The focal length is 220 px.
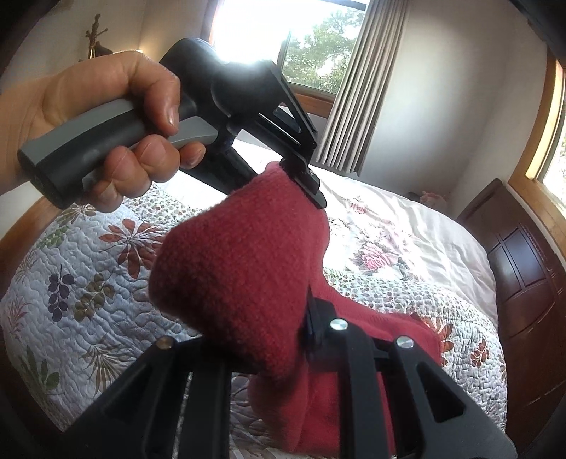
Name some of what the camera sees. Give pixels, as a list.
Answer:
- floral quilted bedspread (71, 290)

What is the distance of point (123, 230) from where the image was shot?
1.138 ft

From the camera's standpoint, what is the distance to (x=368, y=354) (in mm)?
60

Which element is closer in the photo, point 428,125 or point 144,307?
point 144,307

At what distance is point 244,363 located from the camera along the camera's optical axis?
67 millimetres

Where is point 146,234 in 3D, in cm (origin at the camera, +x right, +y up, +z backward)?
(-27.3, -0.7, -36.7)

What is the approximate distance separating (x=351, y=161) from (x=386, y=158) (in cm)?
31.8

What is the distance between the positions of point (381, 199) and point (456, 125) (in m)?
1.195

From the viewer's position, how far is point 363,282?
0.536 m

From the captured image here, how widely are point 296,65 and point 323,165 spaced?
102.4 centimetres

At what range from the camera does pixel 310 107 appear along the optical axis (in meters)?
1.702

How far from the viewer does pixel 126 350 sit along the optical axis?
0.211 meters

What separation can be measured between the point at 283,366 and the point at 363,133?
1828 millimetres

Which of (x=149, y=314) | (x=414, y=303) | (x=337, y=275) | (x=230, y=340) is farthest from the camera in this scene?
(x=337, y=275)

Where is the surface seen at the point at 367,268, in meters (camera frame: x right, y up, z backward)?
(0.300, -0.135, -0.738)

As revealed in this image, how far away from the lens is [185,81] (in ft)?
0.306

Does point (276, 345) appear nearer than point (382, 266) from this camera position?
Yes

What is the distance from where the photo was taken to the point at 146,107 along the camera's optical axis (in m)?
0.080
